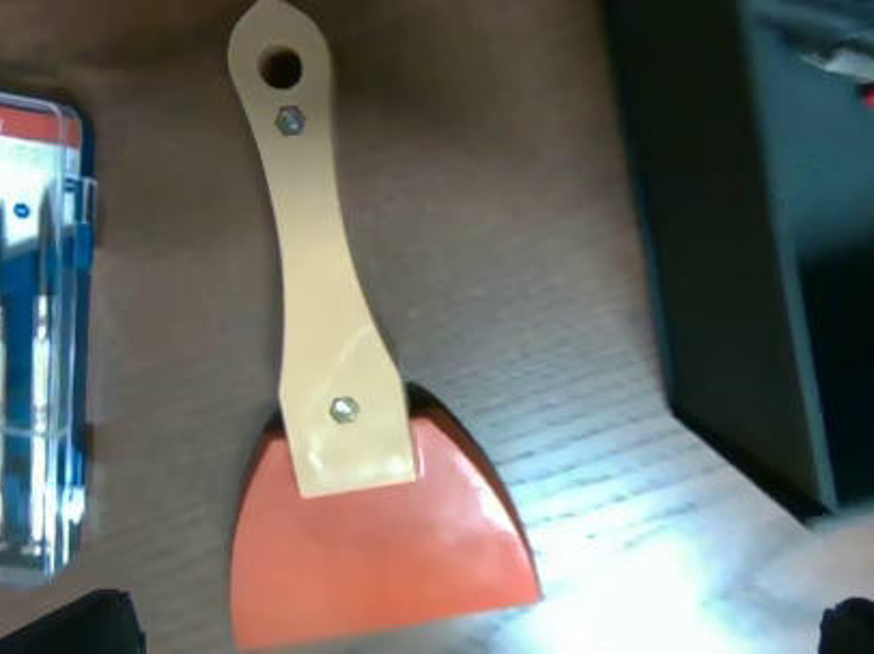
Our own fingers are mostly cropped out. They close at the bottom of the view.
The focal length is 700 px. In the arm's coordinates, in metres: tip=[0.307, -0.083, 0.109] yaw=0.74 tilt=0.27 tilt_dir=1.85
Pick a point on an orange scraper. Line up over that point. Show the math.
Orange scraper: at (379, 538)
Going straight down, the gripper lands at: (433, 426)
Error right in the image ≈ -0.016 m
Error up in the image ≈ -0.034 m
Image right, in the arm's axes = (cos(yaw), sin(yaw)) = (cos(0.74), sin(0.74)) = (0.738, 0.674)
Image up, in the arm's axes = (-sin(yaw), cos(yaw)) = (-0.674, 0.738)
Move = error right * image right + error up * image up = -0.016 * (0.738, 0.674) + (-0.034) * (-0.674, 0.738) = (0.011, -0.036) m
New position = tip + move = (0.307, -0.083) + (0.011, -0.036) = (0.318, -0.119) m
Distance to move = sqrt(0.011^2 + (-0.036)^2) = 0.038 m
Lined up already (within 0.02 m)? 0.038 >= 0.02, so no
